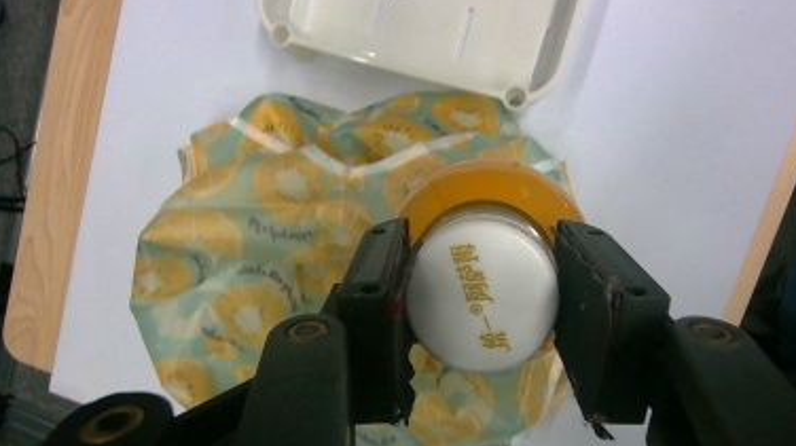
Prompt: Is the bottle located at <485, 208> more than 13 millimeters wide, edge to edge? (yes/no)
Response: yes

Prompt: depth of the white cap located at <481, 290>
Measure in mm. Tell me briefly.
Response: 94 millimeters or so.

